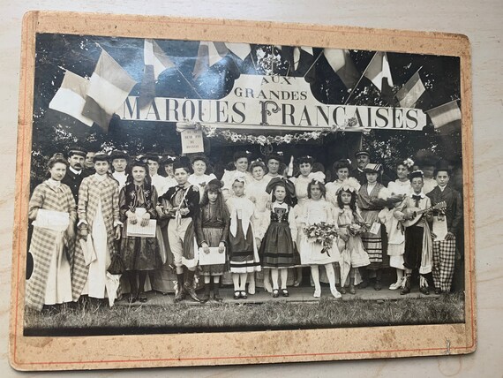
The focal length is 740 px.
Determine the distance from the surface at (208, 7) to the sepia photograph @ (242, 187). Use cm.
7.3 cm
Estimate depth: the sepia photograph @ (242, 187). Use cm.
29.0 cm
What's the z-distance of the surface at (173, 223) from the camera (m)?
0.286 m
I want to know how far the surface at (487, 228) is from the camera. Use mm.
304 mm
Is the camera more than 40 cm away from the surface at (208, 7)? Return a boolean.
False
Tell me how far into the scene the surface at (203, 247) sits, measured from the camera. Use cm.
28.6 cm
